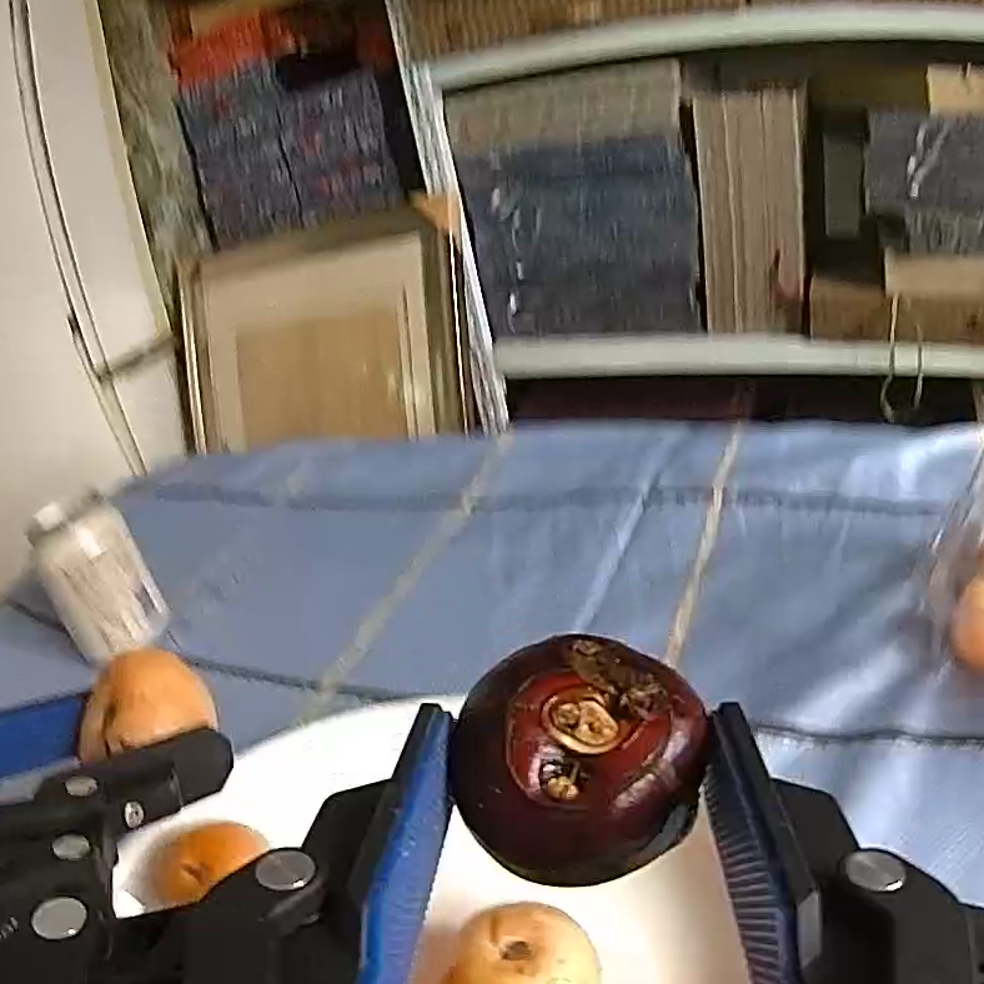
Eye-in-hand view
Query: How far is the yellowish fruit at (x=521, y=973) from the dark purple fruit at (x=580, y=758), in inches?
Result: 4
Query: Does the dark purple fruit at (x=580, y=758) measure less than 2.5 inches from side to side?
Result: yes
Query: The yellowish fruit at (x=521, y=973) or the dark purple fruit at (x=580, y=758): which one is nearer the camera?
Result: dark purple fruit
